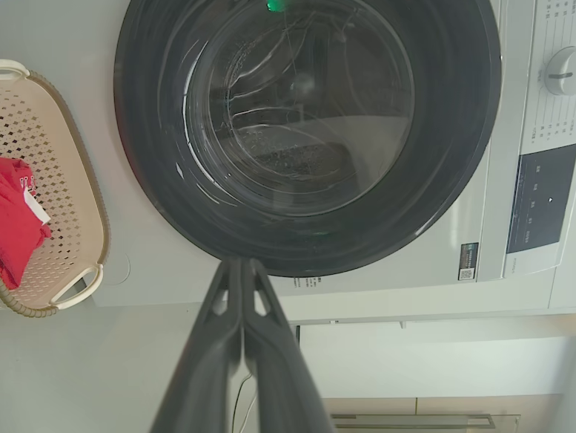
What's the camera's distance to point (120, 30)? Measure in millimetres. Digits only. 438
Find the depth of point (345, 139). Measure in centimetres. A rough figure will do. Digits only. 53
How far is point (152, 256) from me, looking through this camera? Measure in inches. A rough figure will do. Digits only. 23
